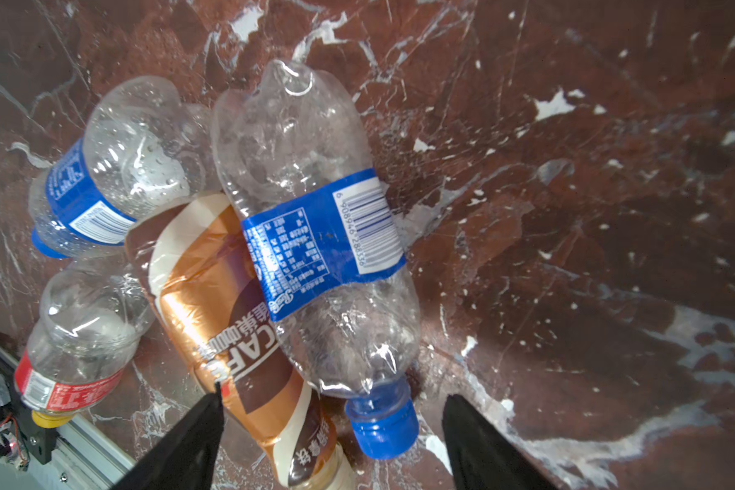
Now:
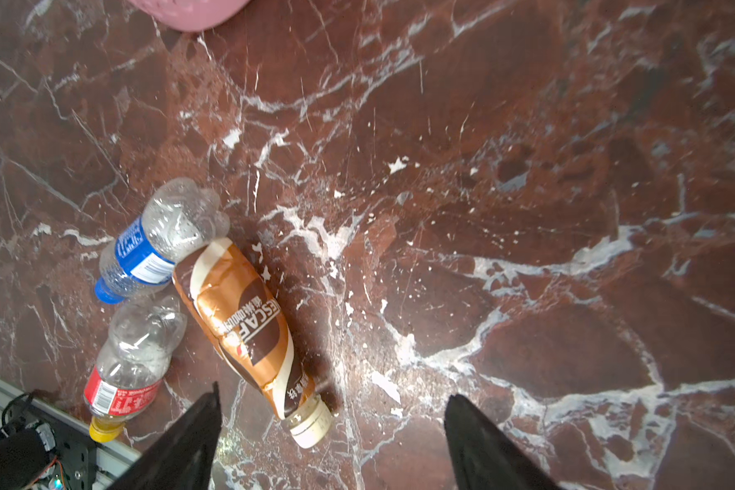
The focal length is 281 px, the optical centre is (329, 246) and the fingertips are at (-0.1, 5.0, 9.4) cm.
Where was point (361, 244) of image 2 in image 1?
[449, 239]
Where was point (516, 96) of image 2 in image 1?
out of view
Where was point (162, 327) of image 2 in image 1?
[121, 308]
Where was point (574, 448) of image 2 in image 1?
out of view
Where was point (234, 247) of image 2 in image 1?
[231, 214]
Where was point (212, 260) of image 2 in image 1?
[190, 232]
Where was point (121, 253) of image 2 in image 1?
[53, 192]
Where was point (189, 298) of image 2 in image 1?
[148, 293]
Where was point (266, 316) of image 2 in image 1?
[275, 339]
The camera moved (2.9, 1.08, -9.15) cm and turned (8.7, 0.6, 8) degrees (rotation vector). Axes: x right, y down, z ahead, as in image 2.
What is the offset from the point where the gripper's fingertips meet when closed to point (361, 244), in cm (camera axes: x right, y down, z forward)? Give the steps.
Same point in image 1: (449, 239)
Lens distortion: small
With the camera's turn undone = (449, 239) rotated by (-8.7, -0.6, -8) degrees = (447, 265)
Parallax in x = 447 − 361 = 86 px
Pixels from centre = 447 − 329 = 118 px
Depth = (focal length × move right − pixels from centre × move ahead) / parallax = (281 × 2.9 − 118 × (-9.15)) / 86 = (814.9 − (-1079.7)) / 86 = 1894.6 / 86 = 22.0 cm
Right of the camera = (x − centre x) × depth / focal length = (361 − 329) × 22.0 / 281 = 2.5 cm
Down from the camera = (y − centre y) × depth / focal length = (244 − 246) × 22.0 / 281 = -0.2 cm
Offset = (right, down, depth) − fingertips = (2.5, -0.2, 22.0) − (-0.1, 5.0, 9.4) = (2.6, -5.2, 12.6) cm
If I closed now, would that point be between the fingertips? no
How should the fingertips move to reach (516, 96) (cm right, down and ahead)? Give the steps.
Same point in image 1: out of view, so can't triangulate
Estimated depth ≈ 18.0 cm
Right of the camera ≈ 12.0 cm
Down from the camera ≈ -9.1 cm
Offset = (right, down, depth) − fingertips = (12.0, -9.1, 18.0) − (-0.1, 5.0, 9.4) = (12.1, -14.1, 8.6) cm
If I closed now, would that point be between the fingertips? no
